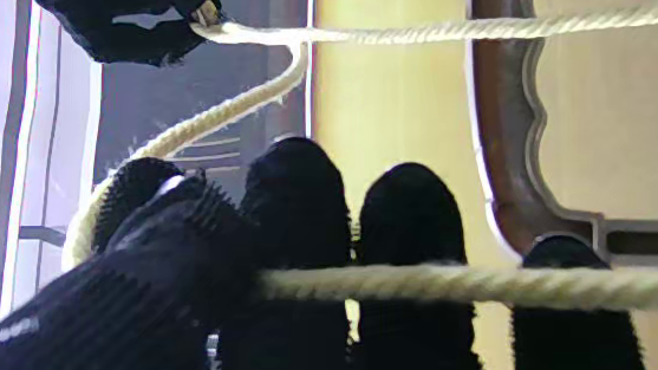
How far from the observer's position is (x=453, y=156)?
41.6 centimetres

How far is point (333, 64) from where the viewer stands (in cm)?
45.0

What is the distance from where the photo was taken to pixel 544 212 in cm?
18.6

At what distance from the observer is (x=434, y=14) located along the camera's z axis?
433 millimetres

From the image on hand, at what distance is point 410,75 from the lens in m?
0.433

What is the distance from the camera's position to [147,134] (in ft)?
1.640

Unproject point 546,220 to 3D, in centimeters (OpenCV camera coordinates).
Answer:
(5.9, 1.0, 18.5)

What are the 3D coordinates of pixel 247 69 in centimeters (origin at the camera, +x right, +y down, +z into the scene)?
(-6.1, -8.6, 47.4)

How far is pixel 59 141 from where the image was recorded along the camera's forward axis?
0.533 m

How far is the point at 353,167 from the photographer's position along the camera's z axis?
0.436m

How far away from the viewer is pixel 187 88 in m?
0.492
